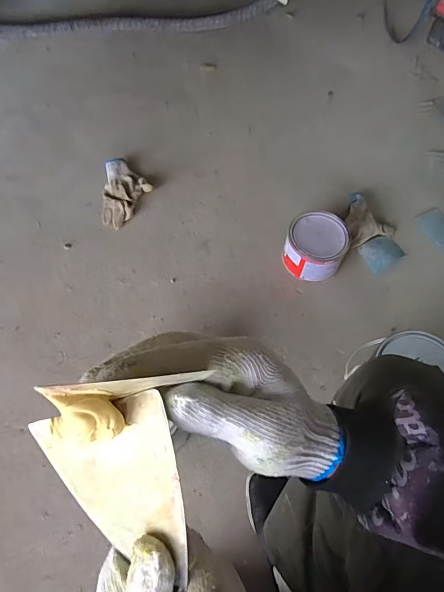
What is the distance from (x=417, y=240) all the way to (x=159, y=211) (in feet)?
2.028

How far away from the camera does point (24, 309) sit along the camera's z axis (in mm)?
899

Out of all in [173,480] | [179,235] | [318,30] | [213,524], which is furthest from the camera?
[318,30]

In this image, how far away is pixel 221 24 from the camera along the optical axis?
4.606 ft

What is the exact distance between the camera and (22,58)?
1.296 m

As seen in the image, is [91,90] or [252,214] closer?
[252,214]

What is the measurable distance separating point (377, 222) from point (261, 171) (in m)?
0.337

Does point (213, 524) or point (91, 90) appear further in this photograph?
point (91, 90)

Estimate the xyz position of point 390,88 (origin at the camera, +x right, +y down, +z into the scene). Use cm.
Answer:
(50.6, -60.6, 130.0)

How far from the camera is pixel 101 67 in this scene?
130.8 cm

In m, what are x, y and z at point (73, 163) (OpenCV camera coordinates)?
(-0.365, -0.317, 1.072)

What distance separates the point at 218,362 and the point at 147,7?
161.9 centimetres

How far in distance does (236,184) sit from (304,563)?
2.855 feet

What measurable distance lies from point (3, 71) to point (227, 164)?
703 millimetres

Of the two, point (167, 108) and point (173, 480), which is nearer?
point (173, 480)

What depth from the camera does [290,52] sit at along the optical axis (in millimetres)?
1381

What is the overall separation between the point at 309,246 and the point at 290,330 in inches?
7.30

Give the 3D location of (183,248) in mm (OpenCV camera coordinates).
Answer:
(-87, -101, 965)

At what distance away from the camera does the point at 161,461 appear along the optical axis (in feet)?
0.667

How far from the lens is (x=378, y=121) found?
4.035ft

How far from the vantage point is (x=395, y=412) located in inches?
10.97

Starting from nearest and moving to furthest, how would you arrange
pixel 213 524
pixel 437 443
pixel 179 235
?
pixel 437 443, pixel 213 524, pixel 179 235

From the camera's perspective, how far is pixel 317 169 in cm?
114.8
